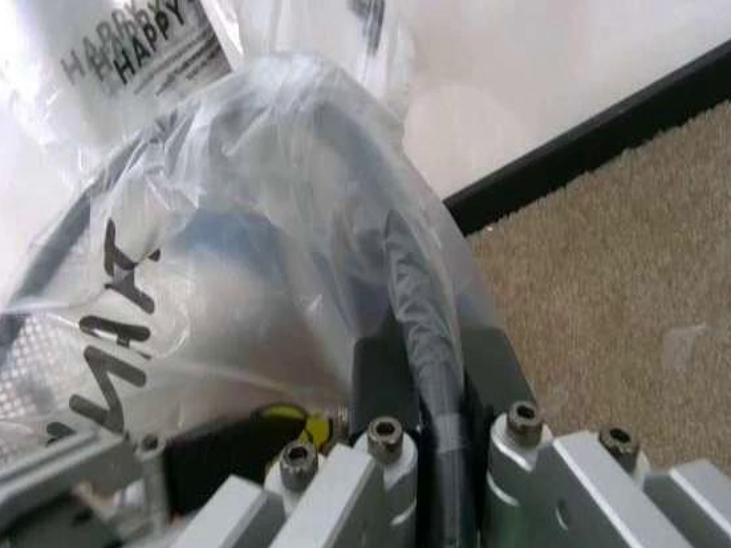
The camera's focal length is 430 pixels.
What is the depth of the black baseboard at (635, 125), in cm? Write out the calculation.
Real span ≈ 4.2 cm
Opposite edges: (622, 101), (644, 141)
Apparent span = √((644 − 622)² + (141 − 101)²) = 46 px
Distance = focal length × real span / apparent span = 430 × 4.2 / 46 = 39.3 cm
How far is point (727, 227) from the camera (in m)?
0.37
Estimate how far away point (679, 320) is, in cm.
36.5
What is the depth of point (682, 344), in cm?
35.8
